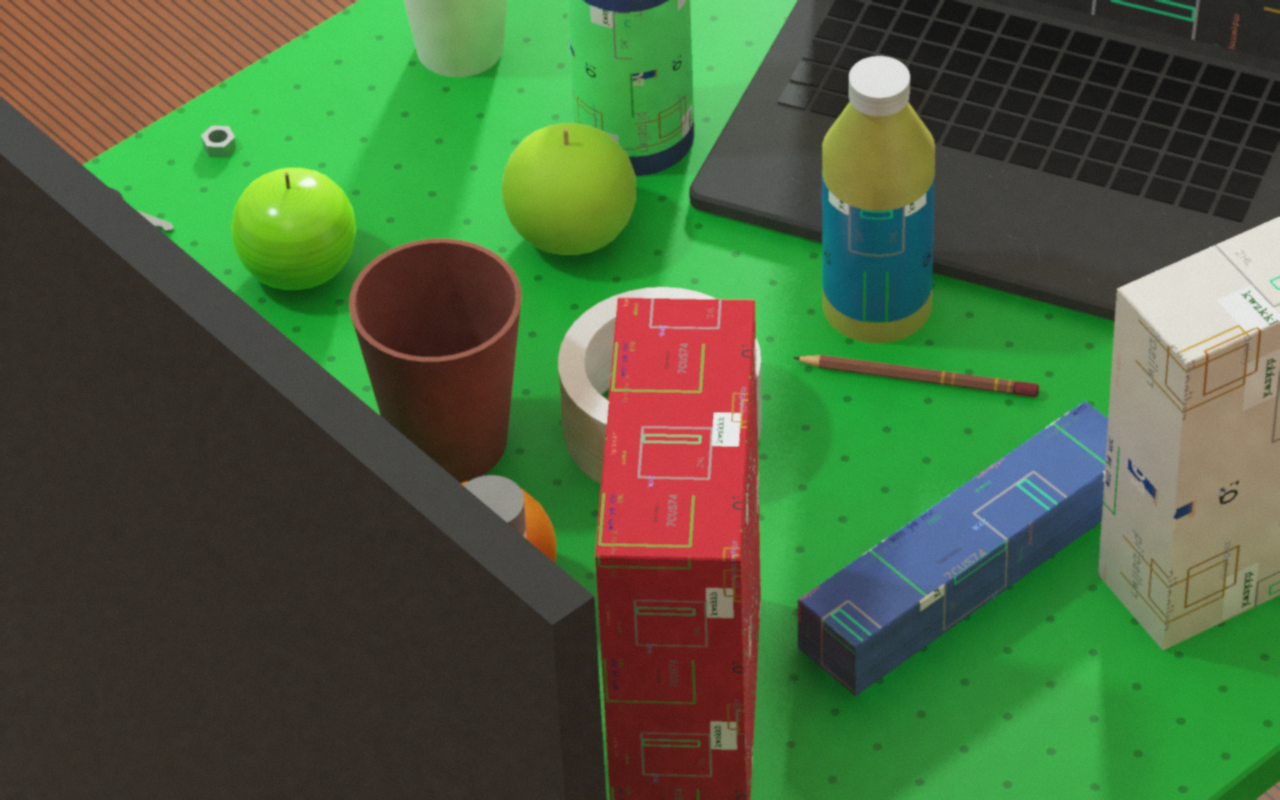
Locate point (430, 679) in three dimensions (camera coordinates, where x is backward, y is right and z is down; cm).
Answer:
(-170.3, -8.0, 10.7)

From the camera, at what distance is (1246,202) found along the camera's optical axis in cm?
235.1

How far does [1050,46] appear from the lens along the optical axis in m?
2.441

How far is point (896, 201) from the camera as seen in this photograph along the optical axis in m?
2.234

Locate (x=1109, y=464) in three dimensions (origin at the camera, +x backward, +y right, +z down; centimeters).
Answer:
(-212.9, 22.5, 3.1)

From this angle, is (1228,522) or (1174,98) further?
(1174,98)

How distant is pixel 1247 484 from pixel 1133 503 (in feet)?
0.185

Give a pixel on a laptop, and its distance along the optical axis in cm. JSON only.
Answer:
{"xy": [1030, 132], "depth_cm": 239.3}

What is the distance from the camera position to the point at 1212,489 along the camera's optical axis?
82.22 inches

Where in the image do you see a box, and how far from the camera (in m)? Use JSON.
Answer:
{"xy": [680, 550], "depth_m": 1.932}

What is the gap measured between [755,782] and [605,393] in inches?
10.49

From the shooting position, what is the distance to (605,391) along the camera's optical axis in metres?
2.290

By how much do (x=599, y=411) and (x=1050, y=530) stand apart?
9.12 inches

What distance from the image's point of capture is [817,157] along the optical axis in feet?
7.830

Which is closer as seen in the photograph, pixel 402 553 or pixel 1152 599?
pixel 402 553

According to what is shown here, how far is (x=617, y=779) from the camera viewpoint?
204.4 centimetres

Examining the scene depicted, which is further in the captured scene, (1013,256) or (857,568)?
(1013,256)

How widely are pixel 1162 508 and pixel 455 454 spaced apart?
0.365 meters

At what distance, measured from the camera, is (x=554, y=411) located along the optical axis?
2281 mm
